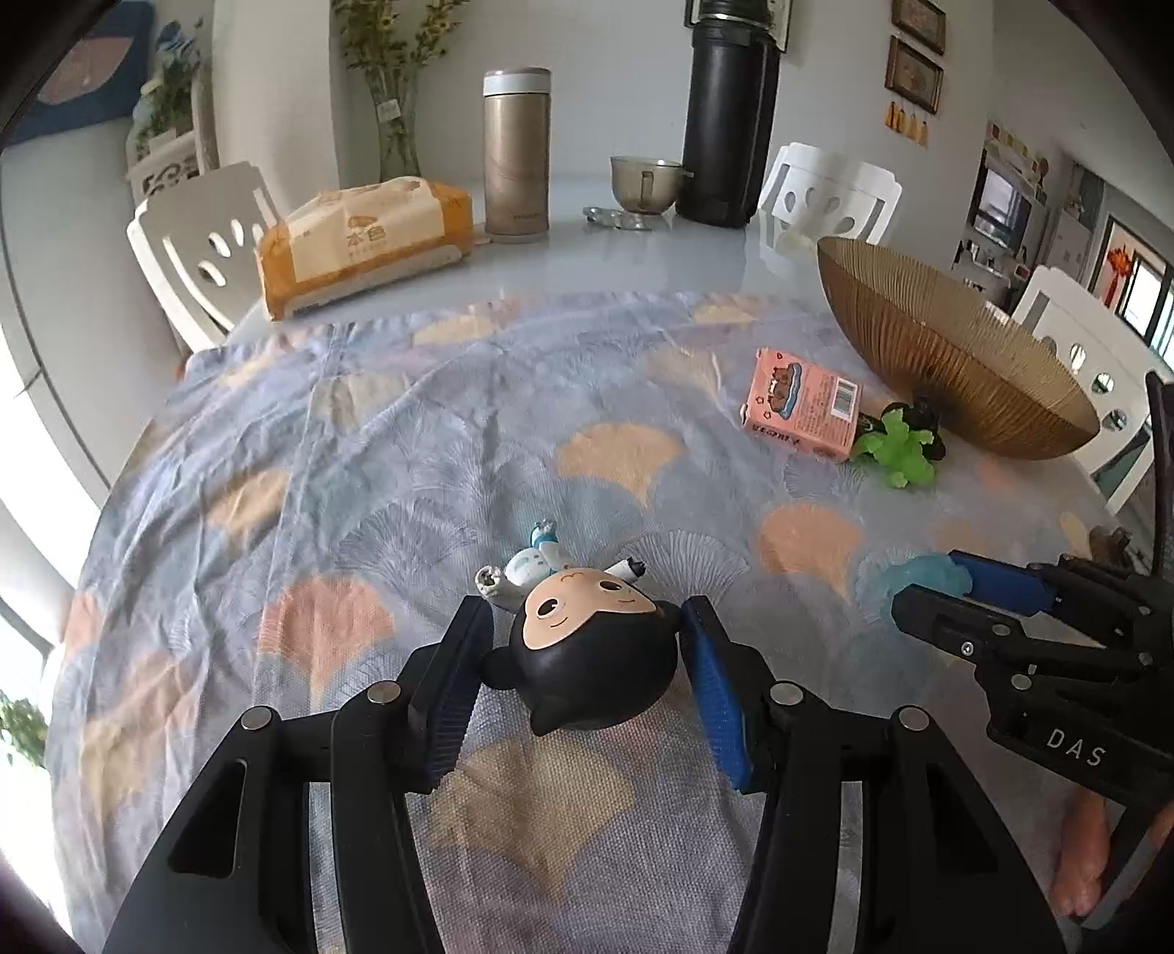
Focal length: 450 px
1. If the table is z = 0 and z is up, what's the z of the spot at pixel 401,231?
About 43 mm
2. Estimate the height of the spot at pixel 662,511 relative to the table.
About 0 mm
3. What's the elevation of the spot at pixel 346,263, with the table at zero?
About 29 mm
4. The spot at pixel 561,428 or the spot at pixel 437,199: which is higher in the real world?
The spot at pixel 437,199
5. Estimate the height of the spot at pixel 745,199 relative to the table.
About 50 mm
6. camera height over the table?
About 133 mm
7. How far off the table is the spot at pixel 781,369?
About 32 mm
